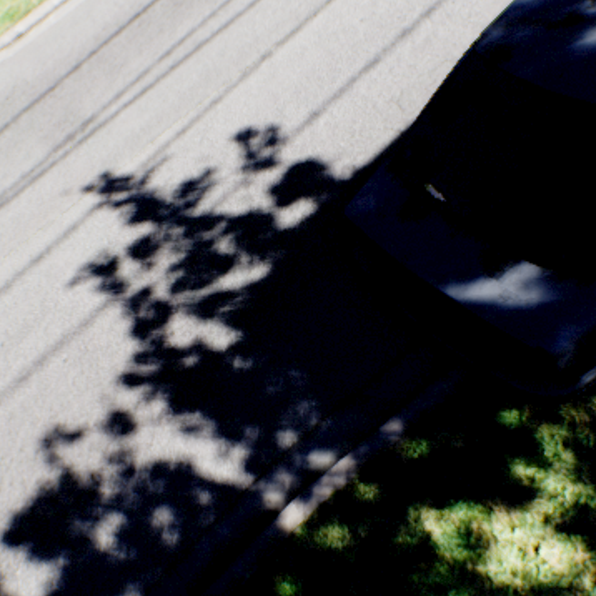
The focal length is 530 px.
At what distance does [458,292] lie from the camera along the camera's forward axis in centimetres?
283

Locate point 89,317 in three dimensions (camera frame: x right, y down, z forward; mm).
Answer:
(-2087, 199, 5371)

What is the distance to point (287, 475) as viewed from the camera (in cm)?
396

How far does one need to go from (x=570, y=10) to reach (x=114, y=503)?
4609 mm

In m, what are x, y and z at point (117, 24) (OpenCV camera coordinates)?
(-2.64, -3.99, 7.90)

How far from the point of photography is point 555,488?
3.23m

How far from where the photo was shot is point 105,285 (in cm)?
549

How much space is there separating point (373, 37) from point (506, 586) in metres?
5.33

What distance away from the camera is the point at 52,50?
8.20 metres

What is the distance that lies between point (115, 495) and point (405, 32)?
534cm

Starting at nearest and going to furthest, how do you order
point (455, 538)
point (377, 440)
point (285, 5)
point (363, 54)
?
point (455, 538) → point (377, 440) → point (363, 54) → point (285, 5)

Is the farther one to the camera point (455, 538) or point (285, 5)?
point (285, 5)

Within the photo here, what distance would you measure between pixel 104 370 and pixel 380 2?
500 cm

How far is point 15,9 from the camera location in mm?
9059

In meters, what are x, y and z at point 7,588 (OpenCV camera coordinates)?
(-2.32, 2.33, 4.28)

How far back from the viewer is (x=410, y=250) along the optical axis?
3.08 m

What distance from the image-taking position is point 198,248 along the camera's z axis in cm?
529

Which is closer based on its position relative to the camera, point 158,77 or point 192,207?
point 192,207

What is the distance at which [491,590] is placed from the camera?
310cm

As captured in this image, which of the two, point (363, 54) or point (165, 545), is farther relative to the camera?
point (363, 54)

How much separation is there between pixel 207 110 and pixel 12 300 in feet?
9.97

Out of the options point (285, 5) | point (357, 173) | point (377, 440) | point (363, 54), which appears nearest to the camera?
point (377, 440)

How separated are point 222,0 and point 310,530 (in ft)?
22.0
